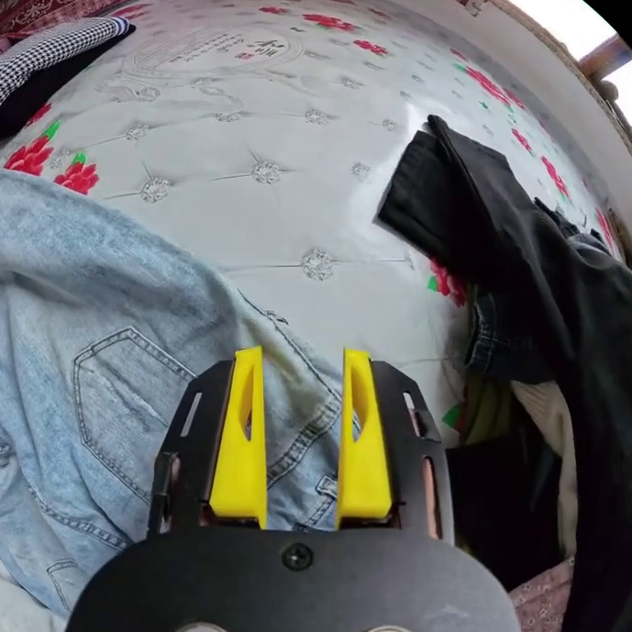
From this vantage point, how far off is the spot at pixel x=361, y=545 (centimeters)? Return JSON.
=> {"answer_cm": 3.9}
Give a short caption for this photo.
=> Gripper over clothes on a floral surface
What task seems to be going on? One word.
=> Laundry
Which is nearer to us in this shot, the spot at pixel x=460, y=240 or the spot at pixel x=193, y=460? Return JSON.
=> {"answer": "spot at pixel x=193, y=460"}
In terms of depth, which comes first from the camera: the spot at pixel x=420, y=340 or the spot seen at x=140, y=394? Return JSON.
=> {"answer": "spot seen at x=140, y=394"}
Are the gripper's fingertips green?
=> No, they are yellow.
